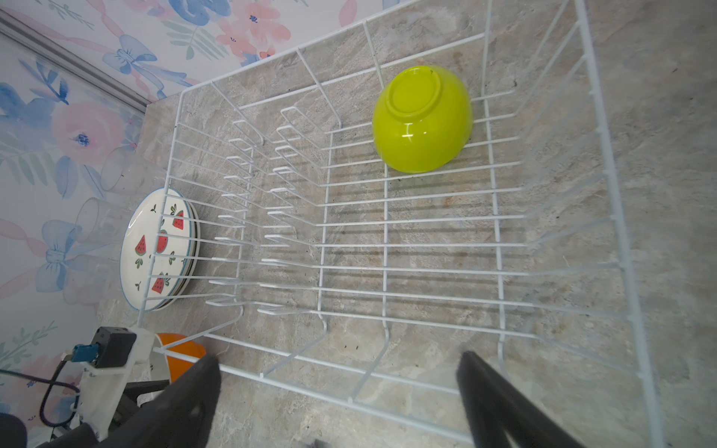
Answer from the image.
Looking at this wrist camera image, in which direction, left or right, would the dish rack @ (476, 255) have to be shifted to sit in line with the gripper?

Left

As seen in this image, should the gripper go down or up to get clear of the lime-green bowl @ (422, 112)?

Down

right or left: which way should the lime-green bowl @ (422, 112) be moved, in this photo, to come into line with the gripper?

Left

Compared to the lime-green bowl @ (422, 112), which way vertically is the dish rack @ (476, 255) in the image, down or up?

Down

